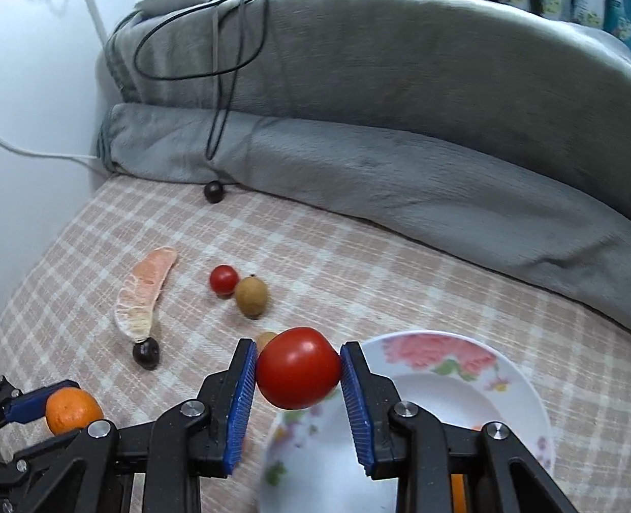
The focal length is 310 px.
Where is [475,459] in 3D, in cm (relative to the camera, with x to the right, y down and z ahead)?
(4.4, 5.3, 6.3)

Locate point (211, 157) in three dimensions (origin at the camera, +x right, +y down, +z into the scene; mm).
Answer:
(-106, -102, 298)

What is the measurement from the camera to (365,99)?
9.80 inches

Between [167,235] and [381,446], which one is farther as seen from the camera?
[167,235]

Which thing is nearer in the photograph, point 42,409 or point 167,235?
point 42,409

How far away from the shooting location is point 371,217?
27.4cm

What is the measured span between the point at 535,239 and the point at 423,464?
0.758 feet

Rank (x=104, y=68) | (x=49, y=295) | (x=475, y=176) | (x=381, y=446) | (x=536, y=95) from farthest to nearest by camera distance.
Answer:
(x=104, y=68) → (x=49, y=295) → (x=475, y=176) → (x=536, y=95) → (x=381, y=446)

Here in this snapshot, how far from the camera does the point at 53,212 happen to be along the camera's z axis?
339 millimetres

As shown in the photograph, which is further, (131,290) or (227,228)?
(227,228)

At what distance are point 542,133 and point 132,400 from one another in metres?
0.385

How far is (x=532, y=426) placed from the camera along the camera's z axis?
0.453 feet

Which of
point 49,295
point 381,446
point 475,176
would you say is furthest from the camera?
point 49,295

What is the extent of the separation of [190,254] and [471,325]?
0.834 feet

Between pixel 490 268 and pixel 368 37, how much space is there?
0.214m

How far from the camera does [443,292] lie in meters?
0.235

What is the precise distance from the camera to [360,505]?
14.2cm

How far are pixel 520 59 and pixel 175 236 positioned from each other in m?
0.348

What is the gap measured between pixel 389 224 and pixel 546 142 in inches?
6.27

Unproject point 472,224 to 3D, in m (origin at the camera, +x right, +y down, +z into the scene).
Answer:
(0.131, -0.027, 0.237)

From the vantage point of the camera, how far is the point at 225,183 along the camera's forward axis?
1.126ft

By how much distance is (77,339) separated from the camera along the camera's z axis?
0.754 feet

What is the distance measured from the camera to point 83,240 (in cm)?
31.7
